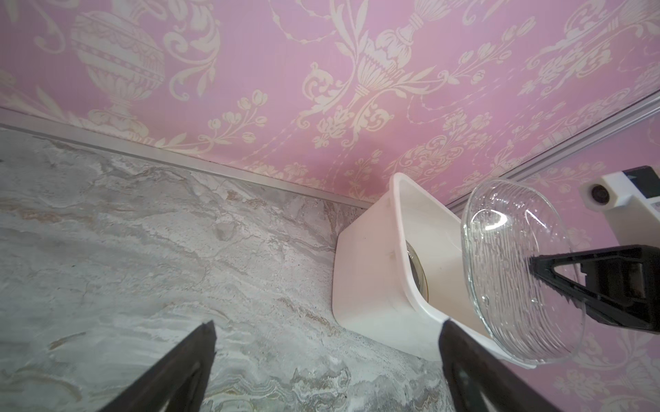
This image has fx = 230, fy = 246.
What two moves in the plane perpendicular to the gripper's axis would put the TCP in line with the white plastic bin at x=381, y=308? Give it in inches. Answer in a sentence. Go 2.9in right and 6.8in down.
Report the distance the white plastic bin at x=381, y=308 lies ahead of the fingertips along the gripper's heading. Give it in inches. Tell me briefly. About 6.2in, forward only.
